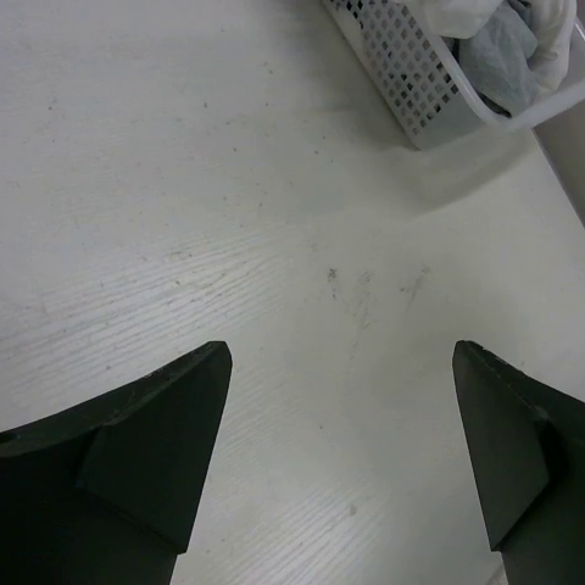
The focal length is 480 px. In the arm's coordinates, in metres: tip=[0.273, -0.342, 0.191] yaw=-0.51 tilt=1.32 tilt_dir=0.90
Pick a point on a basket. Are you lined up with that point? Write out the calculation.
Basket: at (424, 85)
Spot straight below the gripper: (194, 422)
Error right in the image ~ 0.137 m
Error up in the image ~ 0.276 m
Image right, in the arm's axes = (cos(yaw), sin(yaw)) = (cos(-0.51), sin(-0.51)) = (0.873, -0.488)
Image up, in the arm's axes = (-sin(yaw), cos(yaw)) = (0.488, 0.873)
Move = error right * image right + error up * image up = 0.137 * (0.873, -0.488) + 0.276 * (0.488, 0.873) = (0.254, 0.174) m
Target = tip + move = (0.273, -0.342) + (0.254, 0.174) = (0.527, -0.168) m
Distance to move = sqrt(0.254**2 + 0.174**2) = 0.308 m
Lined up (within 0.02 m)? 0.308 >= 0.02, so no
